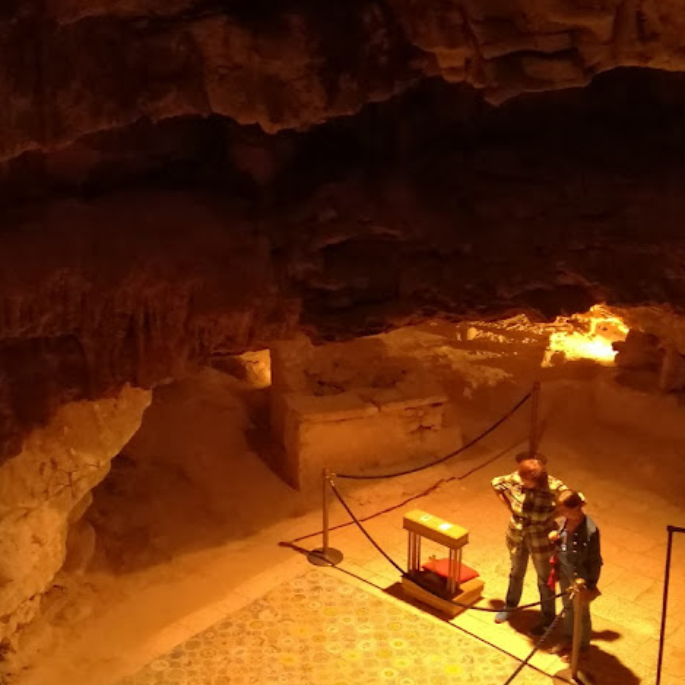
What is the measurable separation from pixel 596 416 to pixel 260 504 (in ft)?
12.3

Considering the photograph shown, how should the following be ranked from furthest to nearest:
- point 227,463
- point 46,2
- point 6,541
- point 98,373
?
point 227,463
point 6,541
point 98,373
point 46,2

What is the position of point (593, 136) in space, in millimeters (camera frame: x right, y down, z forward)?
(1584, -1294, 7296)

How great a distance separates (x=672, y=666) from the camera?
8728mm

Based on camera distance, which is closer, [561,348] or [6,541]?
[6,541]

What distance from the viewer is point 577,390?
40.7 ft

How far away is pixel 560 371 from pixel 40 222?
8035 mm

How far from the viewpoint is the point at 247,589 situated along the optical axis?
9.67 meters

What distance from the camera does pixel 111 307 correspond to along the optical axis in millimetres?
6007

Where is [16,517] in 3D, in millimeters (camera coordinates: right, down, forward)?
(-2338, 1260, 8257)

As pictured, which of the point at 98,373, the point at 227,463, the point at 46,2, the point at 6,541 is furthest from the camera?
the point at 227,463

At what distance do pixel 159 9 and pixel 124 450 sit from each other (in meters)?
6.49

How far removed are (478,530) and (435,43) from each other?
6199mm

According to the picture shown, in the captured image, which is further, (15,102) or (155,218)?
(155,218)

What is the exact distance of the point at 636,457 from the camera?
11.5m

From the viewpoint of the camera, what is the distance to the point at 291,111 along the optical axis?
5539mm

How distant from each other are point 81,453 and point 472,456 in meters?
4.73

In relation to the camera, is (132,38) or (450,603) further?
(450,603)

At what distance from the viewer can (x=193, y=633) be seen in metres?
9.09

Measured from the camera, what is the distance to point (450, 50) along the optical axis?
544 centimetres

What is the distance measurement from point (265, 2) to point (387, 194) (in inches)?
63.0

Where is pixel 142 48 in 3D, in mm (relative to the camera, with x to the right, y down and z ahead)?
(-891, -1306, 5238)

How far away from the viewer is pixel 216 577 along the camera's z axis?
9928 mm
